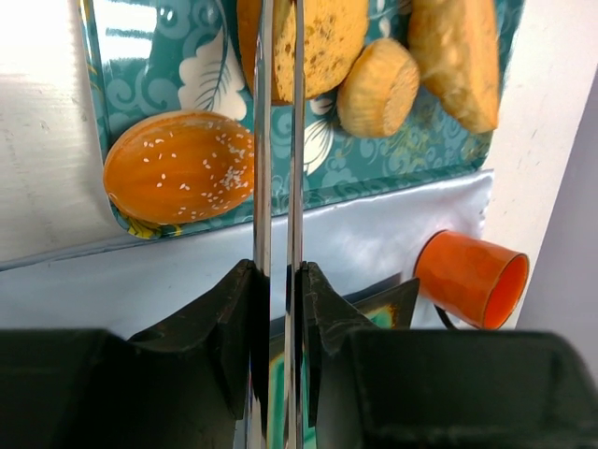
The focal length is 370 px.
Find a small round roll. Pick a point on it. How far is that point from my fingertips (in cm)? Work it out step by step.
Where the fingertips would meet: at (278, 269), depth ≈ 14.9 cm
Small round roll: at (378, 86), depth ≈ 22.0 cm
Forward = object depth - fingertip depth = 22.0 - 14.9 = 7.1 cm
Right of the fingertips ≈ 5.8 cm
Down from the fingertips ≈ -10.2 cm
Distance = √(forward² + right² + down²) = √(7.1² + 5.8² + (-10.2)²) = 13.7 cm
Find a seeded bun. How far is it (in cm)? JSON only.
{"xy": [177, 166], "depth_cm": 16.0}
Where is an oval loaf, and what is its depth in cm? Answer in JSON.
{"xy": [456, 58], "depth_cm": 23.9}
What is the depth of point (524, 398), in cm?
3.0
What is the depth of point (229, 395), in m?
0.074
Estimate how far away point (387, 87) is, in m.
0.223
